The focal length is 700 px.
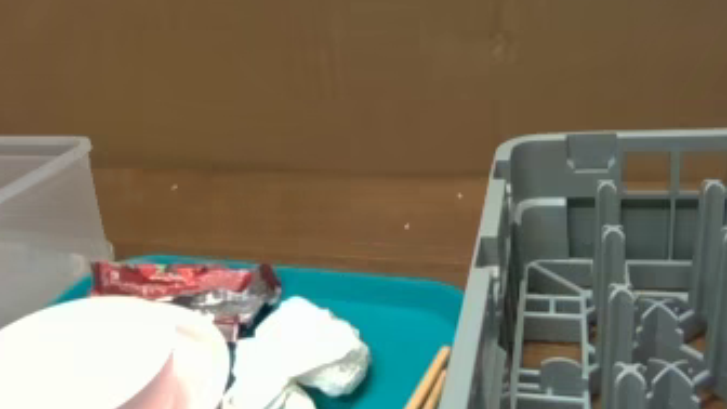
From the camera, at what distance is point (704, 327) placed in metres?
0.400

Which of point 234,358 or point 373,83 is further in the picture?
point 373,83

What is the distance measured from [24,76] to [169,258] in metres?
0.404

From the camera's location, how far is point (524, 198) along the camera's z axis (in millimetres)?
440

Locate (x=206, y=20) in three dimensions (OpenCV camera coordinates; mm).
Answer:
(-151, -176, 669)

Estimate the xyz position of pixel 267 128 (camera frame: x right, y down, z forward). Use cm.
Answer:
(-9.6, -7.5, 69.7)

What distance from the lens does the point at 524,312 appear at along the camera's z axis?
0.411m

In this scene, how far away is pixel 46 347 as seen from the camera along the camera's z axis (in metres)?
0.406

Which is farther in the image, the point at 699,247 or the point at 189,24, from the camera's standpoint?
the point at 189,24

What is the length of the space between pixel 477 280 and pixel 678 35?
33.6cm

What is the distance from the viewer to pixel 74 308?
41.9 cm

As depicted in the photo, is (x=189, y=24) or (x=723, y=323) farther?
(x=189, y=24)

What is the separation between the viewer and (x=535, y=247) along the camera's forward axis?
444 millimetres

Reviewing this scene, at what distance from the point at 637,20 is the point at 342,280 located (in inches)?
11.60

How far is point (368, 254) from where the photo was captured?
537 mm

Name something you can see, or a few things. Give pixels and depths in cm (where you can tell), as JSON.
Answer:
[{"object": "wrapper", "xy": [180, 282], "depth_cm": 47.2}, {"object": "rack wall", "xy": [492, 366]}, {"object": "tissue", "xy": [297, 371], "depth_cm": 36.1}]

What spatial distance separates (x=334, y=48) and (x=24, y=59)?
0.388m

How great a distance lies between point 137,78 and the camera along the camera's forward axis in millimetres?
733
